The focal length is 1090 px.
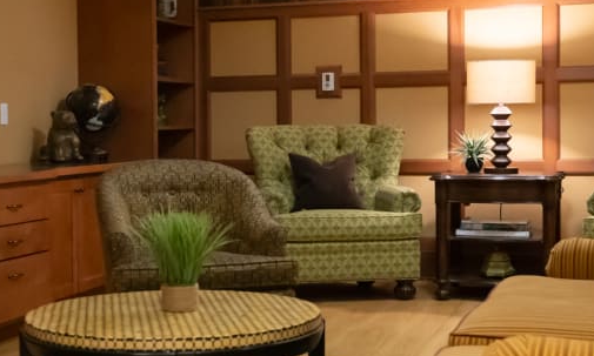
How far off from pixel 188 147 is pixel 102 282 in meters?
1.57

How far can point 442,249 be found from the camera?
5.88 metres

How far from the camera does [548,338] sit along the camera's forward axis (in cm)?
195

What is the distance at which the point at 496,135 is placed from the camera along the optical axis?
6016 millimetres

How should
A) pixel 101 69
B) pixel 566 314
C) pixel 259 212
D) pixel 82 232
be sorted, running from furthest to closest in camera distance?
pixel 101 69
pixel 82 232
pixel 259 212
pixel 566 314

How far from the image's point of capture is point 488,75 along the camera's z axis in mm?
5826

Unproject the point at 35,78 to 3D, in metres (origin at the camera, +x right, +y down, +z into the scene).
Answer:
(-1.40, -0.54, 5.76)

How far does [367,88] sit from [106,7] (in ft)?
5.33

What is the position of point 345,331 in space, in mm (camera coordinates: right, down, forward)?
(214, 690, 4903)

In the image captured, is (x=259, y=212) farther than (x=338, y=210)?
No

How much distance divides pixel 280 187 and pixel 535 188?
53.4 inches

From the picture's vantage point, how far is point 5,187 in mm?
4572

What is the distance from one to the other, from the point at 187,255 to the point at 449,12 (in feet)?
12.5

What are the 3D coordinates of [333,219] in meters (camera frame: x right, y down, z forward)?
(0.19, 0.21, 5.69)

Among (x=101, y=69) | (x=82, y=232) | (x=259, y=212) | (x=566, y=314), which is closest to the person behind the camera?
(x=566, y=314)

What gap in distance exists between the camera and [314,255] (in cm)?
568

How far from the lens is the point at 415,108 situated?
6527 mm

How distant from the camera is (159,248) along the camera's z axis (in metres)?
2.98

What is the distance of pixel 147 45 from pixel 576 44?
2398mm

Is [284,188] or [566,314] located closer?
[566,314]

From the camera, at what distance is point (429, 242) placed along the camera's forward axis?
6.55 metres

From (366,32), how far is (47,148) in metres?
2.08
